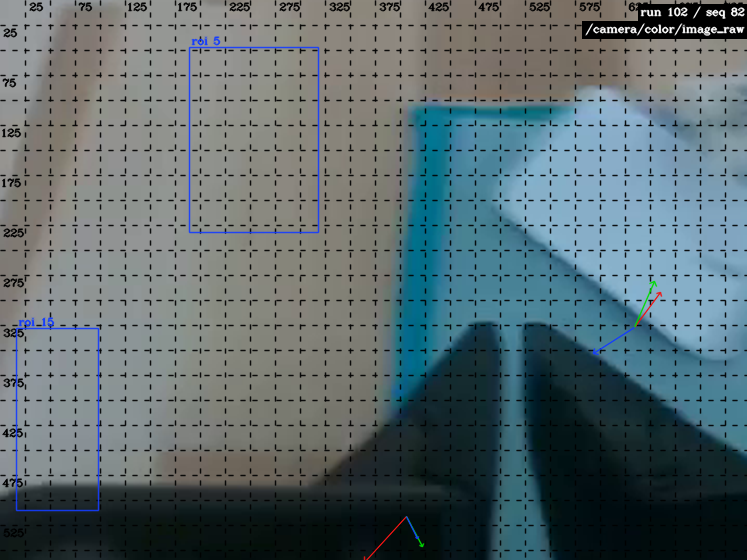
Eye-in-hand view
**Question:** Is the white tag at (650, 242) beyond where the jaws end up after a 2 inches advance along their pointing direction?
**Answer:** No

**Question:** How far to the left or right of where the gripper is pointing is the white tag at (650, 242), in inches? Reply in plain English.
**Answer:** The arm's lateral step to align the jaws with the white tag at (650, 242) is 1.1 inches to the right.

